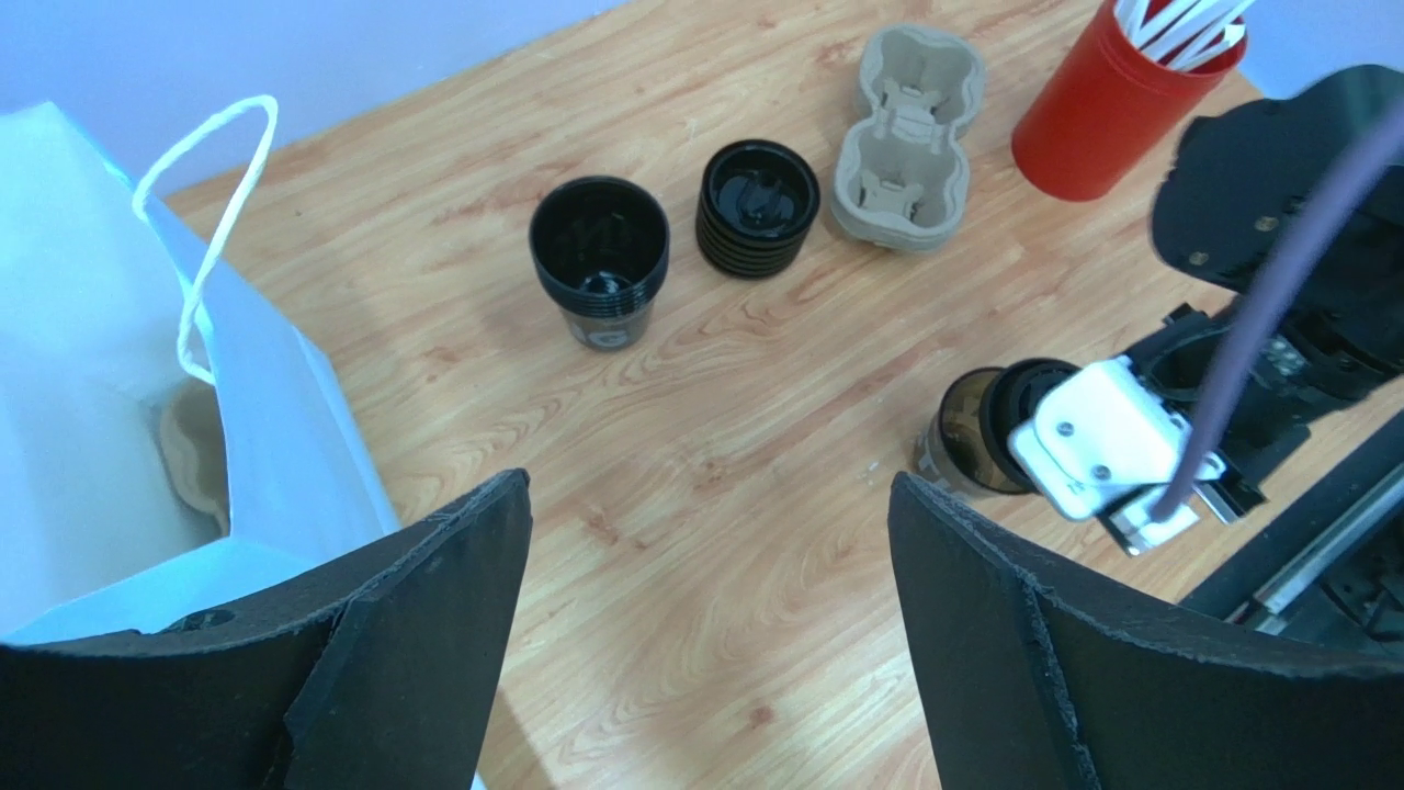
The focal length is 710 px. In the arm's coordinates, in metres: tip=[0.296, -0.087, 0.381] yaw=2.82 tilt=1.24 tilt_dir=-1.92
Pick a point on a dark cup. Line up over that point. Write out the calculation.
Dark cup: at (597, 237)
Where the gripper would land: (674, 620)
Gap right in the image: about -0.063 m
Gap up in the image: about 0.253 m
Image right, in the arm's axes = (cos(yaw), sin(yaw)) = (cos(2.82), sin(2.82)) = (-0.949, 0.316)
Image up, in the arm's axes = (-sin(yaw), cos(yaw)) = (-0.316, -0.949)
Move = gap right * image right + gap up * image up = -0.063 * (-0.949, 0.316) + 0.253 * (-0.316, -0.949) = (-0.020, -0.260) m
Goal = tip + move = (0.296, -0.087) + (-0.020, -0.260) = (0.276, -0.347) m
Distance to move = sqrt((-0.020)^2 + (-0.260)^2) = 0.261 m
Lined up to begin with (within 0.02 m)? 0.261 >= 0.02, so no
